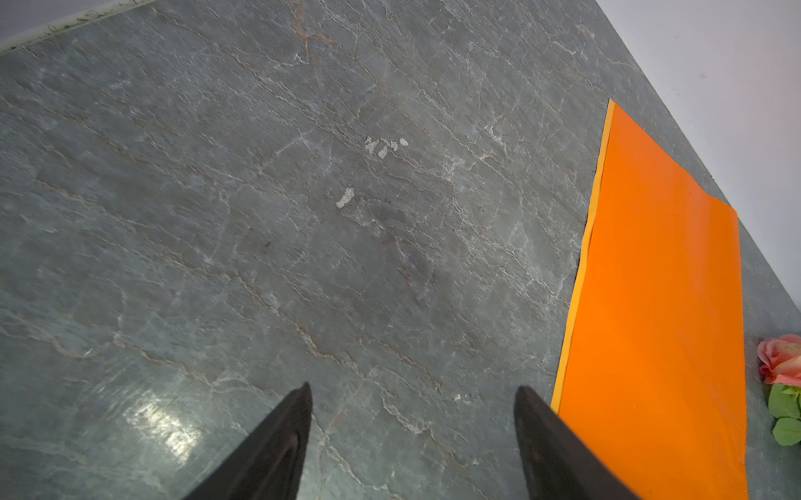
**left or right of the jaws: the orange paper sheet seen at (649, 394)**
Right for the orange paper sheet seen at (649, 394).

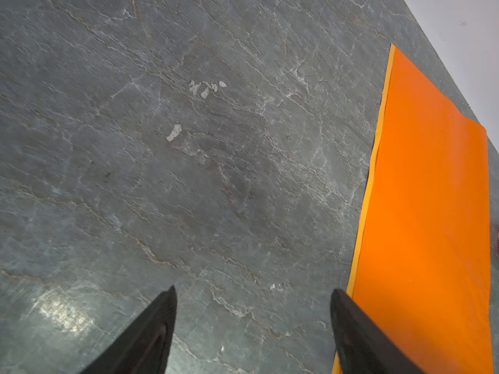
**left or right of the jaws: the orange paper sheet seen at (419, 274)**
Right for the orange paper sheet seen at (419, 274).

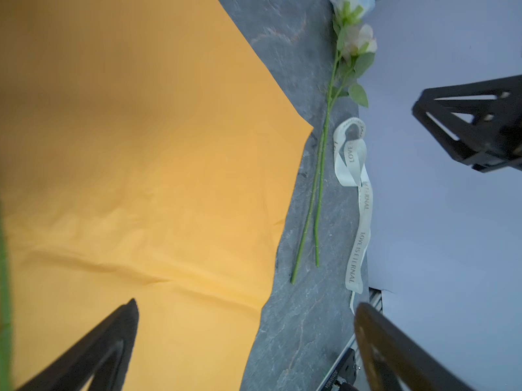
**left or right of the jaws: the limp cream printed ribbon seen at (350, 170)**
Right for the limp cream printed ribbon seen at (350, 170).

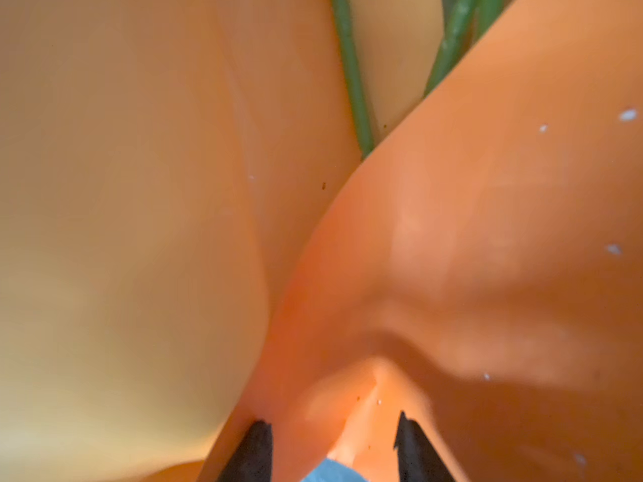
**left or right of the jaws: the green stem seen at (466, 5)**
Right for the green stem seen at (466, 5).

